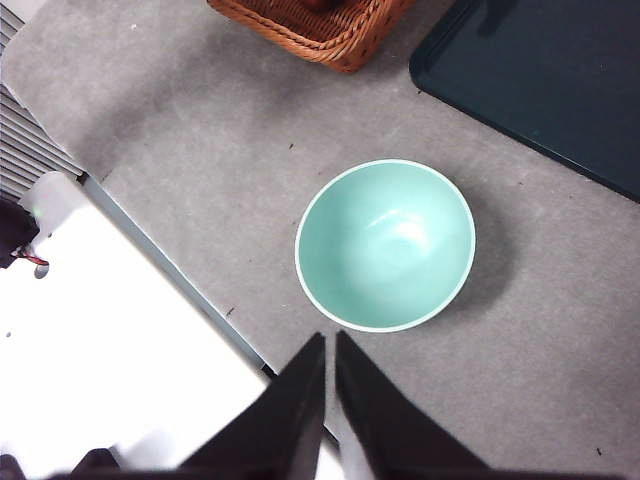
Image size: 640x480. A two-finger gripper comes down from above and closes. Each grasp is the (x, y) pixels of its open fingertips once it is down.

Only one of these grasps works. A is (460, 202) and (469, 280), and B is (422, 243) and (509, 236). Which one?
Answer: B

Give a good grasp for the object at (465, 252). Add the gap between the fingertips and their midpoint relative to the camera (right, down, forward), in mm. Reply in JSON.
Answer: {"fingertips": [[385, 154], [390, 227]], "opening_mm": 65, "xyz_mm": [47, -39, 355]}

